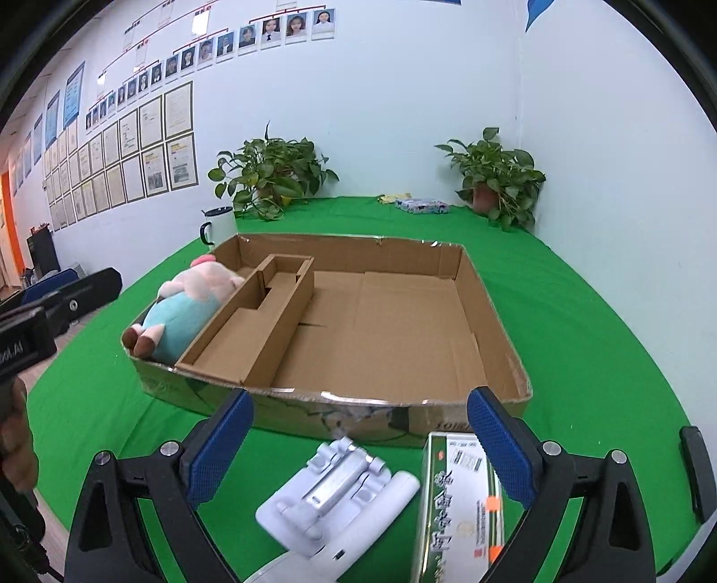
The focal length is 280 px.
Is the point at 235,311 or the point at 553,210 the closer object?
the point at 235,311

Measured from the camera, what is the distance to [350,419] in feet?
0.695

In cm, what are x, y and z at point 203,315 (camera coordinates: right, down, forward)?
(-17.7, 0.4, 27.9)

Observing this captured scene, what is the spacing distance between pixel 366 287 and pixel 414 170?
2.903 feet

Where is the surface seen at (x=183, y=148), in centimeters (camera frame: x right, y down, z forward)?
(-96.8, -89.9, 109.5)

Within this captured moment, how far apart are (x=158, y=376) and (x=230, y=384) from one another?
97 millimetres

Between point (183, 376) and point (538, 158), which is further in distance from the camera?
point (538, 158)

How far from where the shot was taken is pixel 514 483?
0.061 metres

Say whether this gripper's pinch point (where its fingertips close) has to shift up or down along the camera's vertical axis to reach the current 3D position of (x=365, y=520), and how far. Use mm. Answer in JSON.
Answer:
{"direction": "down", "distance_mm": 111}

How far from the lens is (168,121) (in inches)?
39.27

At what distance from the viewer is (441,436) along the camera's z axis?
0.209 m

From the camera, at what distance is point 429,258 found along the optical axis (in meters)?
0.477

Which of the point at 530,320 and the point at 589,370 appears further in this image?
the point at 530,320

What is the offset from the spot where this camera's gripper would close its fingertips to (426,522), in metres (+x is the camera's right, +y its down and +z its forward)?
(0.047, 0.110, 0.018)

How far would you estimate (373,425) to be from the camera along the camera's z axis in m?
0.214

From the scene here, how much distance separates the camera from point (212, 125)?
1.024 m

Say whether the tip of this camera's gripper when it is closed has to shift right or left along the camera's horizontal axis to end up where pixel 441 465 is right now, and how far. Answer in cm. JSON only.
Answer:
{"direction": "right", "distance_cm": 6.4}

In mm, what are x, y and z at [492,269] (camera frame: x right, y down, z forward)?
(304, -95, 570)

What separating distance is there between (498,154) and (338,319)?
3.072 ft

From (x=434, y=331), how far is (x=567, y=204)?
0.701m

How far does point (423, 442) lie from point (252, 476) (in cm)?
15.8

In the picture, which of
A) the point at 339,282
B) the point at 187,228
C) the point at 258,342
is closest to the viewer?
the point at 258,342

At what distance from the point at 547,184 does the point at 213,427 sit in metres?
1.083

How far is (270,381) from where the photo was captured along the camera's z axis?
0.950ft

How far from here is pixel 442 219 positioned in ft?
2.945

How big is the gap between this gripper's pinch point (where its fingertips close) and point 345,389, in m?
0.170

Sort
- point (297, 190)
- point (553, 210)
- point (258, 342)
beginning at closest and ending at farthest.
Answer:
point (258, 342)
point (553, 210)
point (297, 190)
